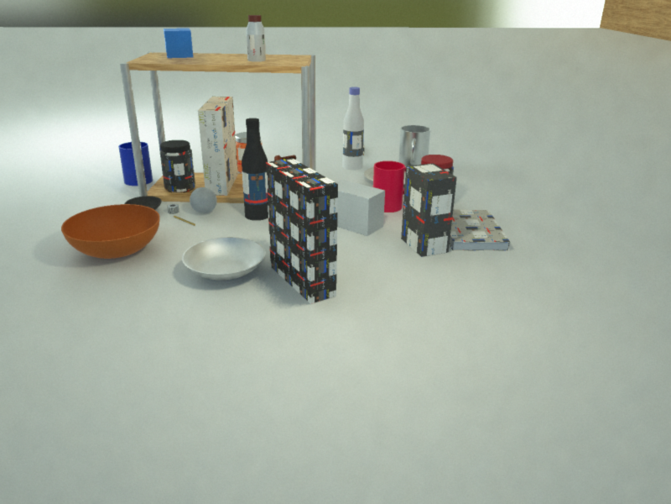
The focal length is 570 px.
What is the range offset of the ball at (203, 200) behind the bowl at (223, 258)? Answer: 18 centimetres
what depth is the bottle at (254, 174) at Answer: 130 centimetres
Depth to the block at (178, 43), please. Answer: 137 centimetres
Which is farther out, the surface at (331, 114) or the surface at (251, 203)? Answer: the surface at (331, 114)
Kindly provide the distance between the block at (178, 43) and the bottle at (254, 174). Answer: 38 centimetres
